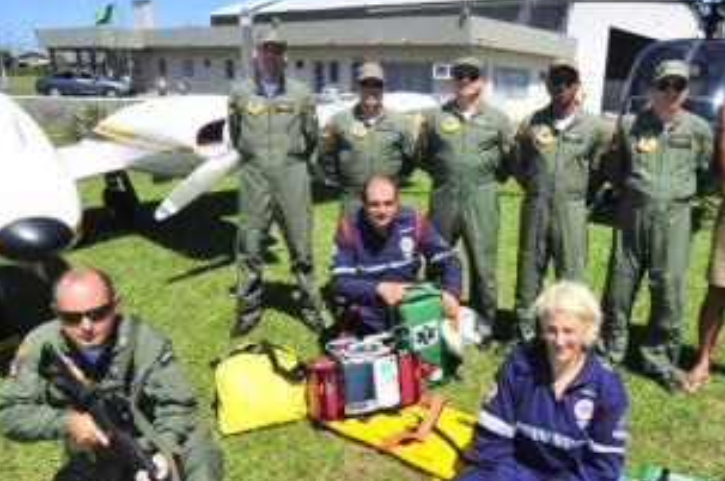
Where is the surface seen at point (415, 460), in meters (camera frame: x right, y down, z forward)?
(0.32, 1.27, 3.71)

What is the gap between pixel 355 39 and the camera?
2770 centimetres

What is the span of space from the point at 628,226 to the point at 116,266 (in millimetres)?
5752

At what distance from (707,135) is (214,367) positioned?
3.73 metres

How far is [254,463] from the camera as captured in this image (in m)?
3.88

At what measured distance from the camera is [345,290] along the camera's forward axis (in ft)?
15.2

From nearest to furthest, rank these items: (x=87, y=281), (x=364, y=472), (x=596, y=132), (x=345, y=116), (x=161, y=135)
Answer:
1. (x=87, y=281)
2. (x=364, y=472)
3. (x=596, y=132)
4. (x=345, y=116)
5. (x=161, y=135)

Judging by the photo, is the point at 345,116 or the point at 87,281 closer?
the point at 87,281

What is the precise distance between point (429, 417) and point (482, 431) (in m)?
0.95

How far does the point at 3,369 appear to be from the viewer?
16.9 feet

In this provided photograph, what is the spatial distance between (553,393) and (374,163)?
2.83 metres

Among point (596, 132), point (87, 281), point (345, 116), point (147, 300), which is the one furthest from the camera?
point (147, 300)

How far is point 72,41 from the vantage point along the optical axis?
146 feet

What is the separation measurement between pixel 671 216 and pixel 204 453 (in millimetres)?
3155

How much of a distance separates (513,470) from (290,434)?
166 centimetres

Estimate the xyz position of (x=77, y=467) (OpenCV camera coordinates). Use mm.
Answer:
(-1314, 1076, 3253)

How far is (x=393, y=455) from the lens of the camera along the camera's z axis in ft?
12.6

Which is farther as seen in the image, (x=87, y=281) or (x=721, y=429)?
(x=721, y=429)

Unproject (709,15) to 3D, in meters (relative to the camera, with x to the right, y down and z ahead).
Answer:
(5.19, -3.36, 9.17)

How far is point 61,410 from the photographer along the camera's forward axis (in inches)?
115

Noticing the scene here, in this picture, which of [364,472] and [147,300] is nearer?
[364,472]

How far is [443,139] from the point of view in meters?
4.87

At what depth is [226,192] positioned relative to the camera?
38.4ft
